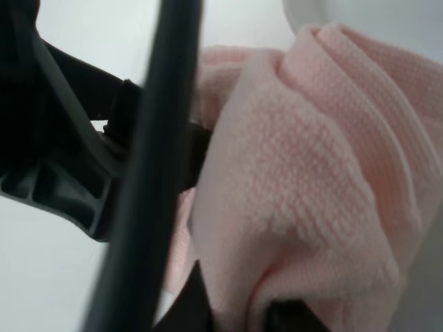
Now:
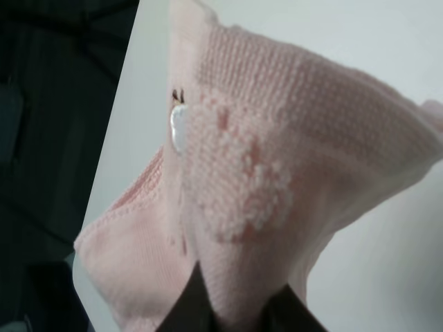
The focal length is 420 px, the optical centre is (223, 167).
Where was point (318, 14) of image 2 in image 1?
out of view
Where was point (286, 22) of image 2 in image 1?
out of view
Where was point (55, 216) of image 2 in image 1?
out of view
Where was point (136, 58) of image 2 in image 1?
out of view
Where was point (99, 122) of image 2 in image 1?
out of view
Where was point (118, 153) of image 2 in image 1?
out of view
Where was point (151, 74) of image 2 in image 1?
out of view
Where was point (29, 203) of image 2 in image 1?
out of view
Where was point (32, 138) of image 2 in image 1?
out of view
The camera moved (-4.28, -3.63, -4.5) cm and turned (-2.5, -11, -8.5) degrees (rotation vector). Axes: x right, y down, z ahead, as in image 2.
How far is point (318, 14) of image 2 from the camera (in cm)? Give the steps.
Match in image 1: out of view, so can't triangulate
Estimated depth ~ 27.1 cm
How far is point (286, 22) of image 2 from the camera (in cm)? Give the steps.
Match in image 1: out of view, so can't triangulate
Estimated depth ~ 29.1 cm
